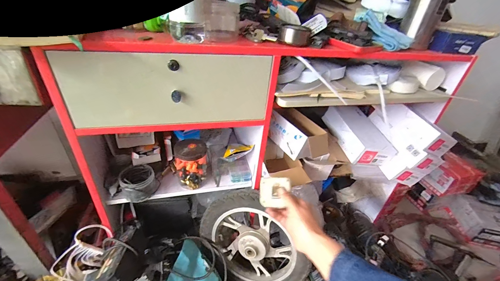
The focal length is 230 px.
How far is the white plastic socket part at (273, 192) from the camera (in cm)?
49.8
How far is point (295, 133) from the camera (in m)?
0.63
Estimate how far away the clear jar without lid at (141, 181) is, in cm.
61.3
